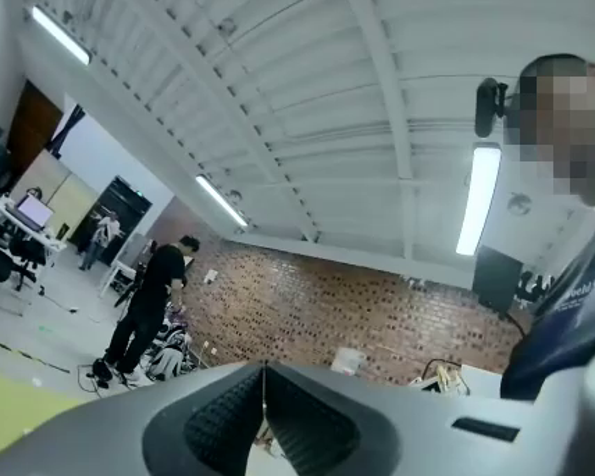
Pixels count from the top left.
the point at (238, 338) observed depth (cm)	303
the point at (419, 162) vs the point at (278, 240) farther	point at (278, 240)
depth to the point at (114, 369) (cm)	133
the point at (214, 224) depth estimate (cm)	438
